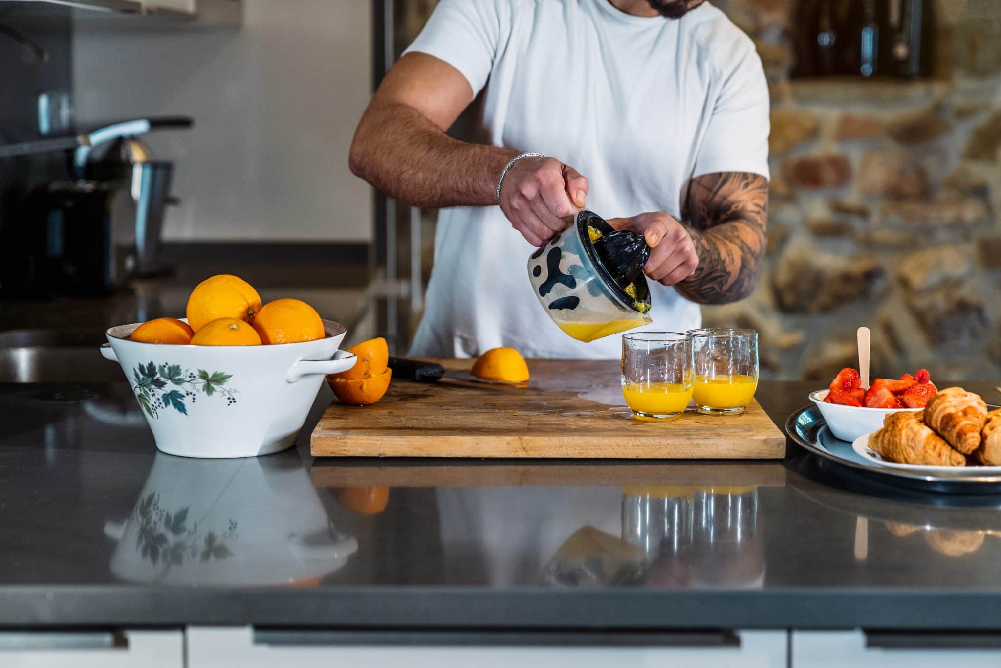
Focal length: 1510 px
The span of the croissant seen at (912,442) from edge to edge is 0.05 meters.
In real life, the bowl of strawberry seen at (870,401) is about 0.13 meters long.
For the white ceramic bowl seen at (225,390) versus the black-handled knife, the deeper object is the black-handled knife.
